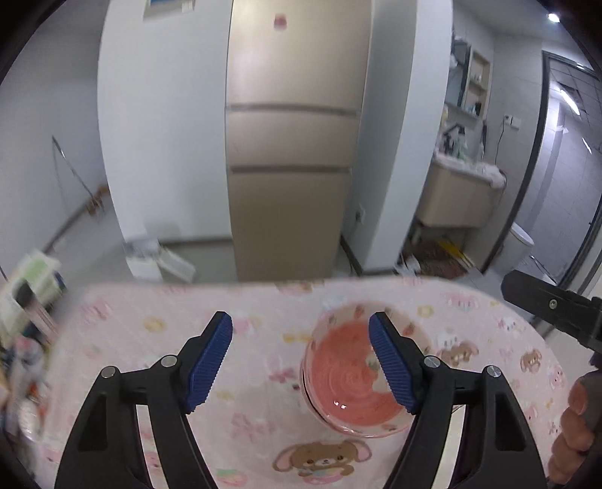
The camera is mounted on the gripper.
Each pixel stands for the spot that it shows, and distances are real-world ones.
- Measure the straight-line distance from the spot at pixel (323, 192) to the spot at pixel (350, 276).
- 0.690 m
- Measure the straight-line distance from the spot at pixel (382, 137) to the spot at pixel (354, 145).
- 0.359 m
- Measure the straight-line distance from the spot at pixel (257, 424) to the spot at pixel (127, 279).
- 1.524 m
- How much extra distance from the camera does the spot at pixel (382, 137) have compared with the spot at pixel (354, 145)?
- 0.220 m
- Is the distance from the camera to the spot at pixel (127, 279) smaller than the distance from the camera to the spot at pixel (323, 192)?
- No
